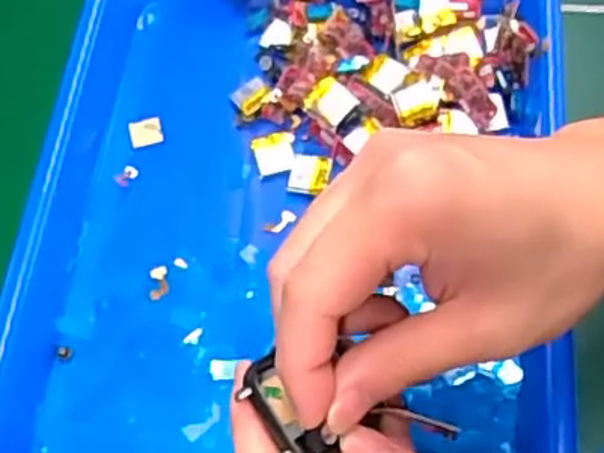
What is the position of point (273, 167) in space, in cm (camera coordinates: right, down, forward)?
(-1.4, -2.9, 44.0)

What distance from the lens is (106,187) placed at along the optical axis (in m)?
0.444

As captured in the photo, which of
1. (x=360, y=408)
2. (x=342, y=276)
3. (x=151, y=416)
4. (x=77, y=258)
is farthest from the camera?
(x=77, y=258)

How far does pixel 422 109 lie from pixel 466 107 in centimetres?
2.2

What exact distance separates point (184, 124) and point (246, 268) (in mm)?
92

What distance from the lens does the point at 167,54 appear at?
484 mm

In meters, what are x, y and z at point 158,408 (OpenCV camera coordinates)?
(-0.062, 0.081, 0.388)

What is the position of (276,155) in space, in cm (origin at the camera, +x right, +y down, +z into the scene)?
(-1.2, -3.5, 44.1)

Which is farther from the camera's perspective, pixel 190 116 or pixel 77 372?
pixel 190 116

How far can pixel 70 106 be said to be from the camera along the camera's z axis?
18.56 inches

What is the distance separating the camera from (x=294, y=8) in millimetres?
465

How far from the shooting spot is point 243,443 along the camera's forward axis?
0.260m

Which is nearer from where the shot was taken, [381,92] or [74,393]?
[74,393]

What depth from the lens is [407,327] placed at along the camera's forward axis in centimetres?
26.0

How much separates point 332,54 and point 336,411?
238mm

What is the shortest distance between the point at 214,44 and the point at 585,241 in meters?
0.288

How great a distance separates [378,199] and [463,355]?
0.057 m

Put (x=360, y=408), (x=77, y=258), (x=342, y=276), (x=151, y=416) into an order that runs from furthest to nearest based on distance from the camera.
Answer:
1. (x=77, y=258)
2. (x=151, y=416)
3. (x=360, y=408)
4. (x=342, y=276)

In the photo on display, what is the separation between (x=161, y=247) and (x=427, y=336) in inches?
7.89

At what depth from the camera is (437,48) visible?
459mm

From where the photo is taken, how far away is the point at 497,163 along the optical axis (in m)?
0.245

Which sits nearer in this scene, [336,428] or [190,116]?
[336,428]

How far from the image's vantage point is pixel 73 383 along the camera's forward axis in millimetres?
398
